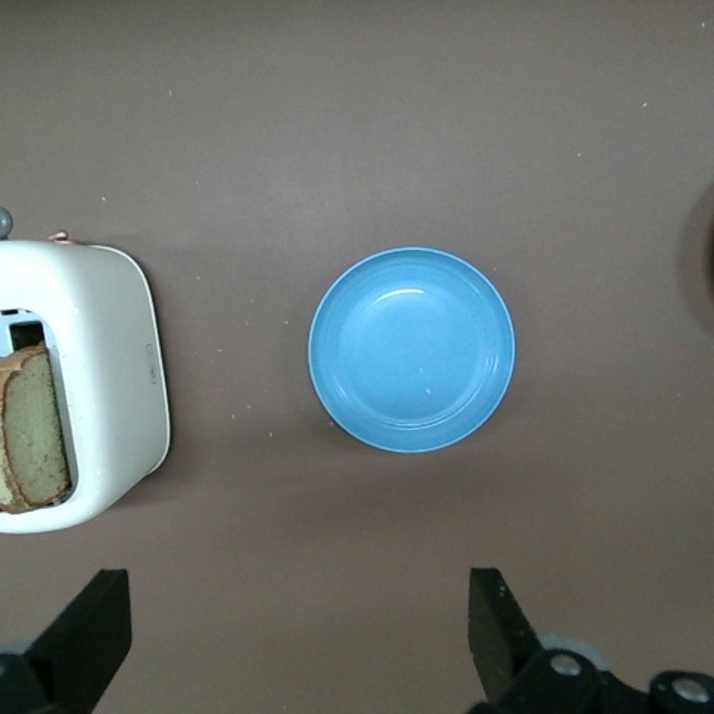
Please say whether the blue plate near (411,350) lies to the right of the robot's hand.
Yep.

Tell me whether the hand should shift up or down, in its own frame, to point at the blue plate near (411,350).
Up.

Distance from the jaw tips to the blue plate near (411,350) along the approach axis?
About 411 mm.

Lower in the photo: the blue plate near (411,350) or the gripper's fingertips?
The gripper's fingertips.

